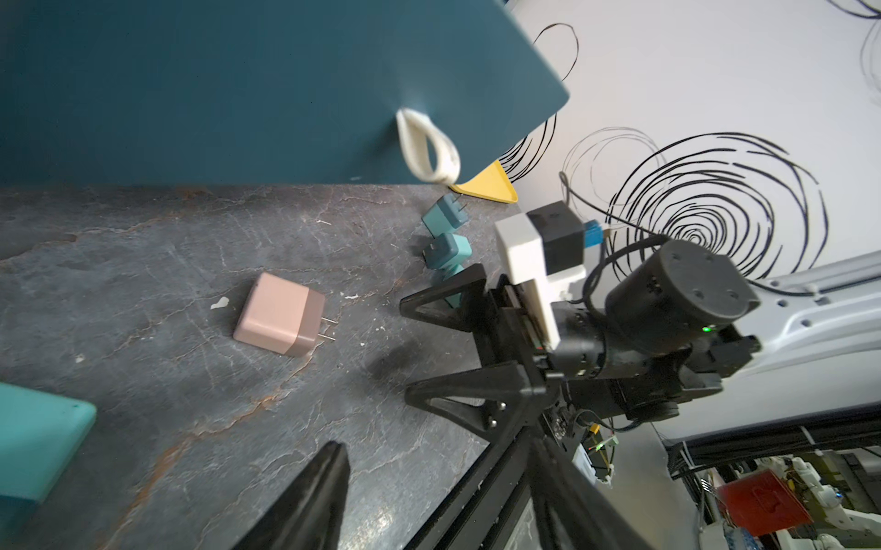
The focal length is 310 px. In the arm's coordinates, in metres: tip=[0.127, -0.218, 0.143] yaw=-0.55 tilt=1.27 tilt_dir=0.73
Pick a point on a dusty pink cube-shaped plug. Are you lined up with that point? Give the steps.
Dusty pink cube-shaped plug: pixel (280, 321)
Going straight down, the gripper lands at: (270, 494)
Gap right in the picture ≈ -0.030 m, ignoring height (the point only appears right of the landing spot because of the viewpoint)
Gap up in the picture ≈ 0.082 m
Picture right, in the arm's axes = (cos(yaw), sin(yaw)) = (cos(-0.55), sin(-0.55)) = (0.853, -0.523)
Picture up, in the arm's axes = (-sin(yaw), cos(yaw)) = (0.523, 0.853)
Move = gap right · picture right + gap up · picture up = -0.030 · (0.853, -0.523) + 0.082 · (0.523, 0.853) = (0.017, 0.086) m
New position = tip + move = (0.127, -0.218) + (0.017, 0.086) = (0.144, -0.132) m
Distance to move = √(0.017² + 0.086²) = 0.088 m
Lined up (within 0.02 m)? 0.088 ≥ 0.02, so no
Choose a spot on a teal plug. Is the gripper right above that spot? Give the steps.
Teal plug: pixel (445, 218)
Going straight down, the gripper lands at: (270, 494)
Gap right in the picture ≈ 0.112 m
Gap up in the picture ≈ 0.282 m
Picture right, in the arm's axes = (cos(yaw), sin(yaw)) = (cos(-0.55), sin(-0.55)) = (0.853, -0.523)
Picture up, in the arm's axes = (-sin(yaw), cos(yaw)) = (0.523, 0.853)
Move = gap right · picture right + gap up · picture up = 0.112 · (0.853, -0.523) + 0.282 · (0.523, 0.853) = (0.243, 0.182) m
New position = tip + move = (0.127, -0.218) + (0.243, 0.182) = (0.370, -0.036) m
Distance to move = √(0.243² + 0.182²) = 0.304 m
Lined up (within 0.02 m)? 0.304 ≥ 0.02, so no
